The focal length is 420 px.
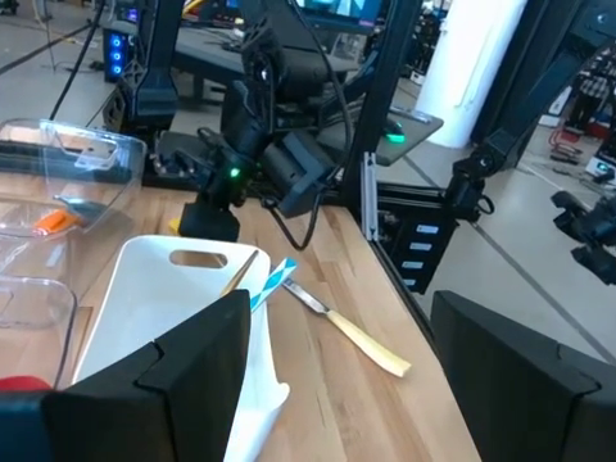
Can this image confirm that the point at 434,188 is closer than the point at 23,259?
No

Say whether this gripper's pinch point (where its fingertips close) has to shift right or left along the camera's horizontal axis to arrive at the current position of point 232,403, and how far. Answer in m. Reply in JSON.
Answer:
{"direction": "left", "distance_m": 0.026}

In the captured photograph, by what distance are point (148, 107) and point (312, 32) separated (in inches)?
10.84

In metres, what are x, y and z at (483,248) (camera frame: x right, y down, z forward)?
(1.156, 0.115, 2.743)

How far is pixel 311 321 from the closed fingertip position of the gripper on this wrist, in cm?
36.9

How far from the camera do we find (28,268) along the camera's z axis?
44.0 cm

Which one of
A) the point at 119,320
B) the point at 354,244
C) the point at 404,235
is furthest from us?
the point at 404,235

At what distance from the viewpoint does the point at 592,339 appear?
2123mm

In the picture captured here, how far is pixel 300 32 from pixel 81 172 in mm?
409

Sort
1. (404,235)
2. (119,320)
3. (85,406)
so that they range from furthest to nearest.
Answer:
1. (404,235)
2. (119,320)
3. (85,406)

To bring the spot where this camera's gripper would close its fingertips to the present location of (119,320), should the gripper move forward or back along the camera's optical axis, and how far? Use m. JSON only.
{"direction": "forward", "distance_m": 0.253}

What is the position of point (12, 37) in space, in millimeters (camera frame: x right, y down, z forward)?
(-3169, -2068, 4401)

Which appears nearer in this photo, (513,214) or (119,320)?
(119,320)

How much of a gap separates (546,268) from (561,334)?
683 millimetres

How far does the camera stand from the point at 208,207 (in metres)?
0.47

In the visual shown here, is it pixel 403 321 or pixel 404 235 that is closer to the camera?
pixel 403 321

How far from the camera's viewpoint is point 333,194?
0.74m

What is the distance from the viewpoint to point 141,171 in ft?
2.06

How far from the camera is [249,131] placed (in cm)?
42.4

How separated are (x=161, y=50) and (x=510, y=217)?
324.9 centimetres

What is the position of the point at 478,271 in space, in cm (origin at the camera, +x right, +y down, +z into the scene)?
(100.8, 24.1, 246.4)

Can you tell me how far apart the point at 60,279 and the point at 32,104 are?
3285 millimetres

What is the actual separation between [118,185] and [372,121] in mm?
408

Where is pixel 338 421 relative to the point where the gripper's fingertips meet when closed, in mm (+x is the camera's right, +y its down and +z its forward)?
(17, 148, 254)

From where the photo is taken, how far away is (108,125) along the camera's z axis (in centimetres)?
60.0

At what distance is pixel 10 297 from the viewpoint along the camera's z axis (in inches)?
15.70

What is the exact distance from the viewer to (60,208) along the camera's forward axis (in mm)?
538
